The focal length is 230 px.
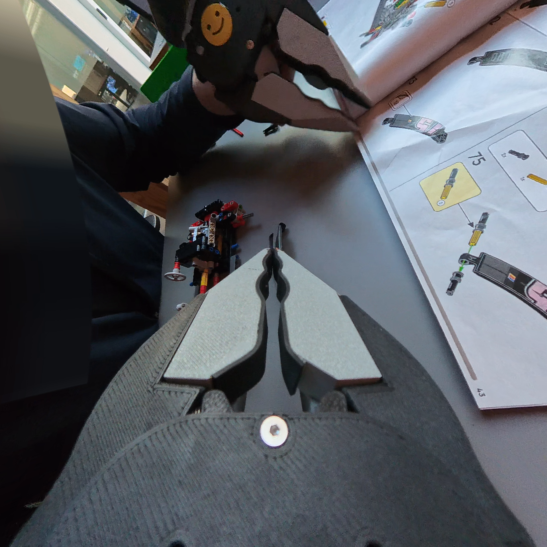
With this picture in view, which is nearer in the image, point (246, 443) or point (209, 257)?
point (246, 443)

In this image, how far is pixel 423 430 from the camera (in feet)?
0.18

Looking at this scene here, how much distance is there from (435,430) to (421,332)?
109 mm

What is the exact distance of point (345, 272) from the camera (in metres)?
0.19

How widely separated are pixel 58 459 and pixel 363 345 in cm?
32.6

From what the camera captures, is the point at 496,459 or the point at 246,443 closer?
the point at 246,443

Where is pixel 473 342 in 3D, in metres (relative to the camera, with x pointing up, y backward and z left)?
(-0.039, -0.129, -0.112)

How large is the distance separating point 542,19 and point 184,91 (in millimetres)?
347

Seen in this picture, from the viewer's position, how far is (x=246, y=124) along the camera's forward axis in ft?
1.25

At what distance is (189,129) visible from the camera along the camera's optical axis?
351mm

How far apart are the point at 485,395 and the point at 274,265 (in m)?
0.13

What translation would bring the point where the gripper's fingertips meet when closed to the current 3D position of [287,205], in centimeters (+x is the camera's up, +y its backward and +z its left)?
(6.3, -10.7, -1.7)

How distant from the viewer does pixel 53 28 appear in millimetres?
3147

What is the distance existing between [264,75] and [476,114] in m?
0.17

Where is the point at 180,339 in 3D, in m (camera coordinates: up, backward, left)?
(-0.022, -0.076, 0.031)

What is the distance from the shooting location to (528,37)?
160 mm

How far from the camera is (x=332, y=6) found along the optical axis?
32.8 cm

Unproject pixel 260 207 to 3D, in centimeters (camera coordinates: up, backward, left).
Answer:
(8.3, -28.8, 1.6)

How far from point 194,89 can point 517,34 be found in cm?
31.5

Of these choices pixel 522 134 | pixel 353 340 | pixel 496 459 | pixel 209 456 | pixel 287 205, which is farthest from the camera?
pixel 287 205

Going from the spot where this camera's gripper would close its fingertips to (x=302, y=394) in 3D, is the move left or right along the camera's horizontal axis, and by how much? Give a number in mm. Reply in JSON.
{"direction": "right", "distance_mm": 23}

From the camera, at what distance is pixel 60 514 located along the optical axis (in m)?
0.04

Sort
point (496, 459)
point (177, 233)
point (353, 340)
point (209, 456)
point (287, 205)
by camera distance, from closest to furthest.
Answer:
point (209, 456) < point (353, 340) < point (496, 459) < point (287, 205) < point (177, 233)

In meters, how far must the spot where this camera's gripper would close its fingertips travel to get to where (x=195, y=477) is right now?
0.12

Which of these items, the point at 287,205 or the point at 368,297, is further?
the point at 287,205

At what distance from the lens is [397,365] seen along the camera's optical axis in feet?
0.22

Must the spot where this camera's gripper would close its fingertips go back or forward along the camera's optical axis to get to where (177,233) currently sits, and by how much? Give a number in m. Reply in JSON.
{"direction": "forward", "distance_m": 0.251}
